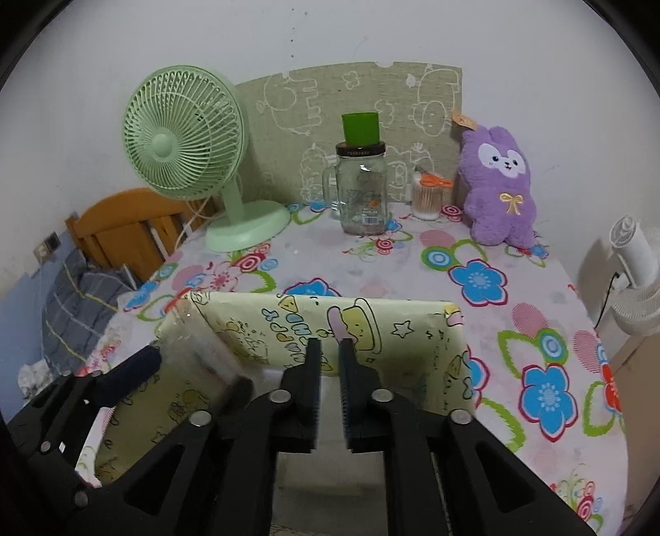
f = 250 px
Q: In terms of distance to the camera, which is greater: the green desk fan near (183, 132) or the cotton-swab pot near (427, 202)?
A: cotton-swab pot
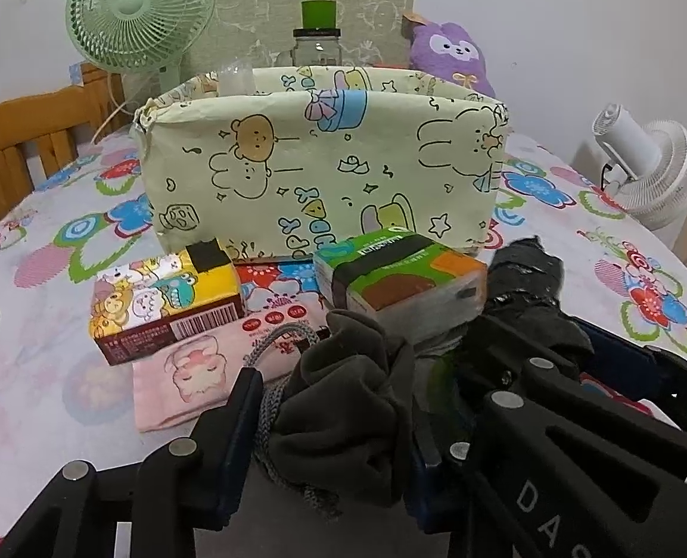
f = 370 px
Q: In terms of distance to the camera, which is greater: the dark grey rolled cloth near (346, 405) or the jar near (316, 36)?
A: jar
